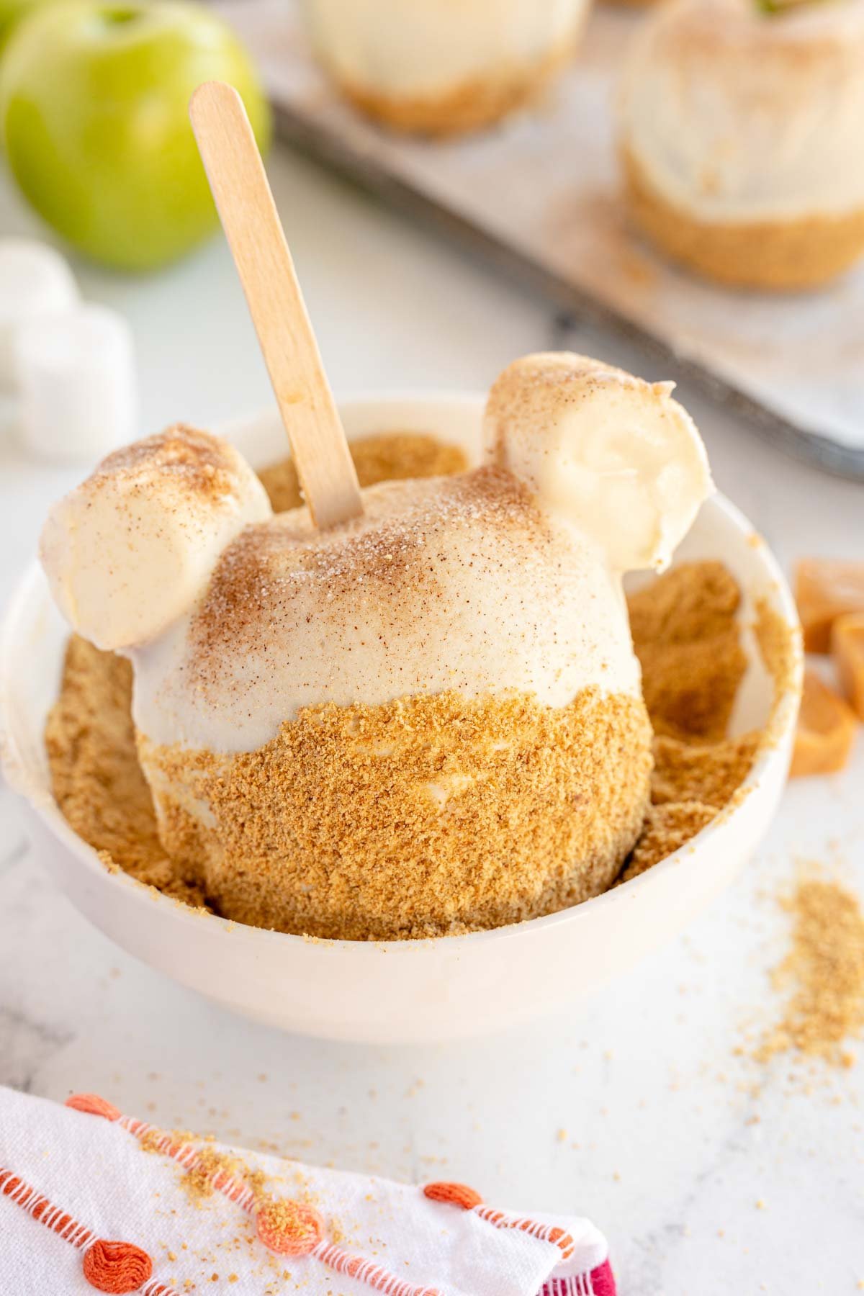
What's the end-to-end length of the marshmallow ear near (x=147, y=533)? Answer in centimeters.
Answer:
roughly 4.2 cm
Estimate the wooden popsicle stick's real width, not how big it looks in the image. Answer in centimeters.
Answer:
roughly 0.9 cm
